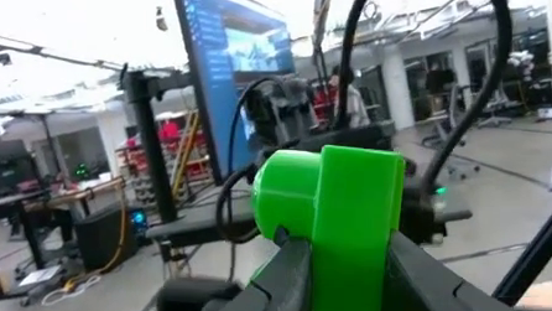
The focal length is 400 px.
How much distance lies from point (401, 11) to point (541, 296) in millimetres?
5300

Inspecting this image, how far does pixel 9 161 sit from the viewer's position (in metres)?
4.016

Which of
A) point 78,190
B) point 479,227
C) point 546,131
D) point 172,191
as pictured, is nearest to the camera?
point 172,191

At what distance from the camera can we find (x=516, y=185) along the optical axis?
12.422ft

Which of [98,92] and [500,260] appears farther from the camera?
[98,92]

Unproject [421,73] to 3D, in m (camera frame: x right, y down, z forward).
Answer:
(1.969, -1.101, 5.326)

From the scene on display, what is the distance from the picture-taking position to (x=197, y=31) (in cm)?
85.6

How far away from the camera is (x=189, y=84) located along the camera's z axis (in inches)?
40.30

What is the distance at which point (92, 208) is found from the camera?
4.998m

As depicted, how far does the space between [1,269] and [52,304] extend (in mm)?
1441

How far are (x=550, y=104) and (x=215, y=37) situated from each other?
6.051 m

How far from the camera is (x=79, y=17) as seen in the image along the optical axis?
16.102 ft

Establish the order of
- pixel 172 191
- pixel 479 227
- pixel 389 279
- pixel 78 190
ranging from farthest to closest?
1. pixel 78 190
2. pixel 479 227
3. pixel 172 191
4. pixel 389 279

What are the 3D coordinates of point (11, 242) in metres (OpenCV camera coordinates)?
(-3.290, 1.091, 5.196)

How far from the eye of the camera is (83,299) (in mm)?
3555

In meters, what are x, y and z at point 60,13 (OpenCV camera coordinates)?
(-2.422, -1.599, 4.790)

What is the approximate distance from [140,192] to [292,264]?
18.466ft

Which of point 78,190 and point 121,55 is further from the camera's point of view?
point 121,55

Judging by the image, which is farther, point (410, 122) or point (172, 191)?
point (410, 122)

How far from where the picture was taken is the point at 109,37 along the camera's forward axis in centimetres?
502.9

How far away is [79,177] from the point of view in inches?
210.88

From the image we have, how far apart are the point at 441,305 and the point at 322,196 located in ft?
0.130

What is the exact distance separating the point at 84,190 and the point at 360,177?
5177mm
